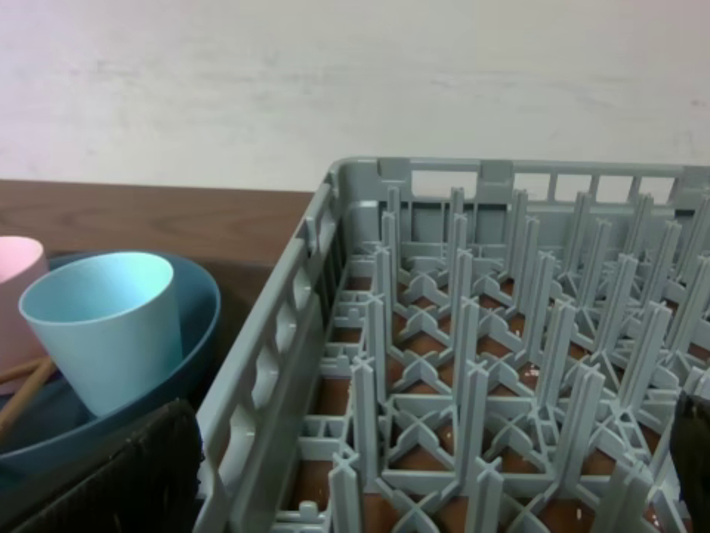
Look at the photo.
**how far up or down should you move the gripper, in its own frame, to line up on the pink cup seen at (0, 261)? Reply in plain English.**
Move the gripper 2.2 inches down.

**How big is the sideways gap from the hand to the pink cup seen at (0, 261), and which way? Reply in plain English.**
That's 11.0 inches to the left.

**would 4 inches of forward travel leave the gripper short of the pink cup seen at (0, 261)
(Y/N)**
Y

